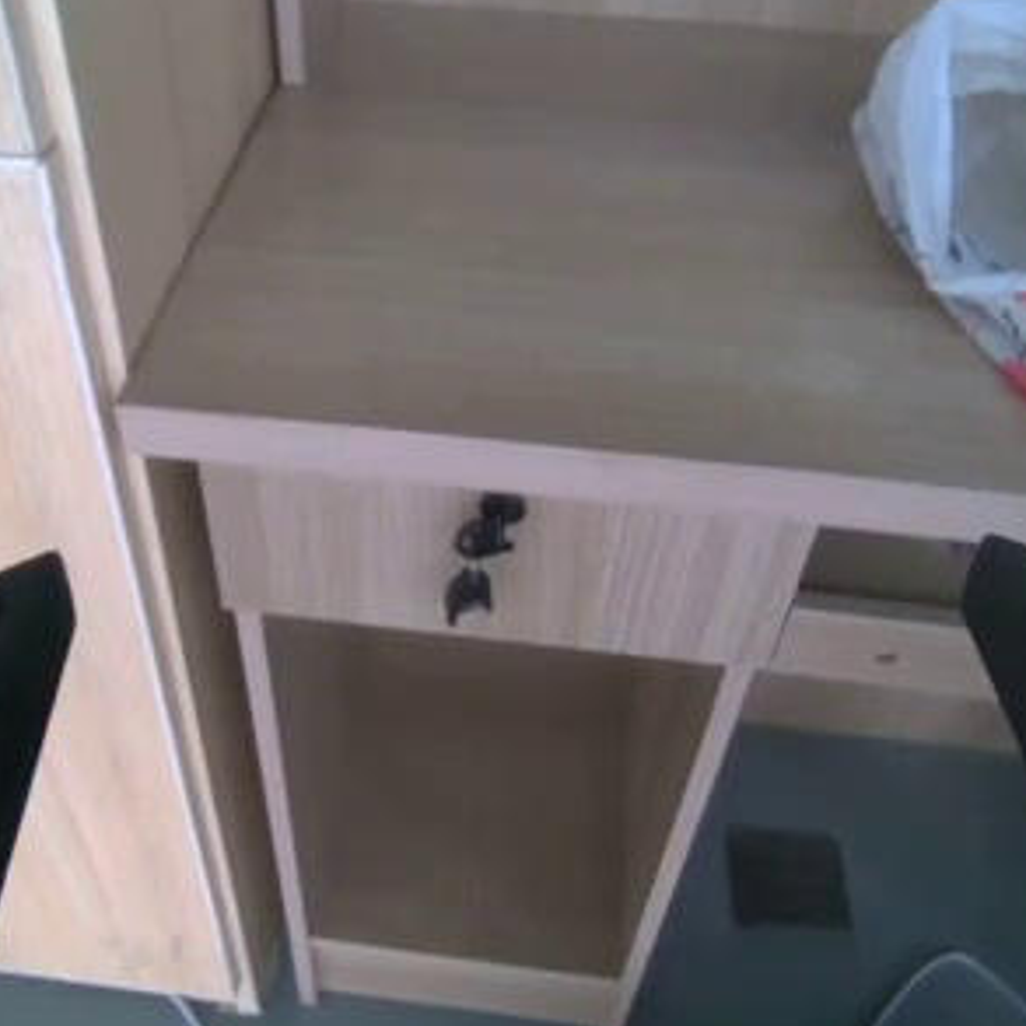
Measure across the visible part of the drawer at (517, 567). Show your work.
True size ≈ 29.0 cm
Endpoints: (211, 533), (789, 598)
Apparent size = sqrt((789 - 211)^2 + (598 - 533)^2) = 582 px
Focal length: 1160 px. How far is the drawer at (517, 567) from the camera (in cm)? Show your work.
Depth = focal length * true size / apparent size = 1160 * 29.0 / 582 = 57.8 cm
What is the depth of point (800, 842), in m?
1.151
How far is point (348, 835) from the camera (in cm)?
104.4
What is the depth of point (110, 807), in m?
0.785
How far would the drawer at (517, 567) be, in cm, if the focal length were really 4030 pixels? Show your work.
Depth = focal length * true size / apparent size = 4030 * 29.0 / 582 = 200.8 cm
